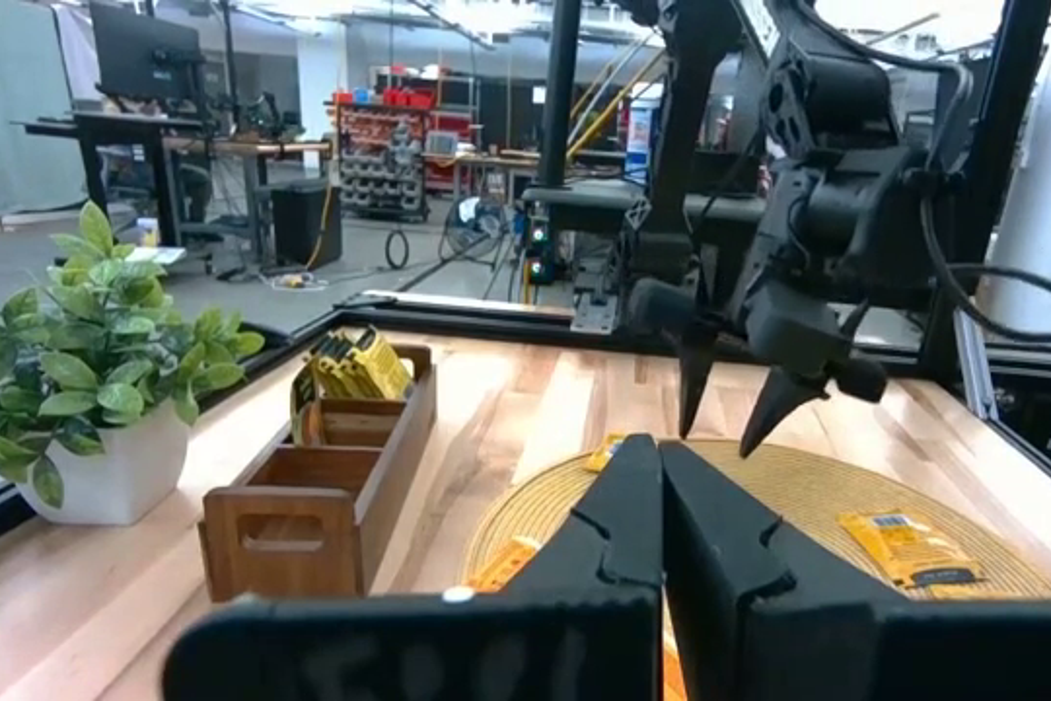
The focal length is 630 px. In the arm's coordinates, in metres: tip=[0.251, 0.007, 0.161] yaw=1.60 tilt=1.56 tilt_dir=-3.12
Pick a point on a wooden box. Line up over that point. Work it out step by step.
Wooden box: pixel (296, 526)
Where the gripper would land: below the image
Gap right in the image: about -0.157 m
Gap up in the image: about 0.175 m
Image right, in the arm's axes = (cos(yaw), sin(yaw)) = (cos(1.60), sin(1.60)) = (-0.029, 1.000)
Image up, in the arm's axes = (-sin(yaw), cos(yaw)) = (-1.000, -0.029)
Move = gap right * image right + gap up * image up = -0.157 * (-0.029, 1.000) + 0.175 * (-1.000, -0.029) = (-0.170, -0.162) m
Goal = tip + move = (0.251, 0.007) + (-0.170, -0.162) = (0.081, -0.155) m
Distance to move = sqrt((-0.170)^2 + (-0.162)^2) = 0.235 m
Already lined up (within 0.02 m)? 0.235 >= 0.02, so no
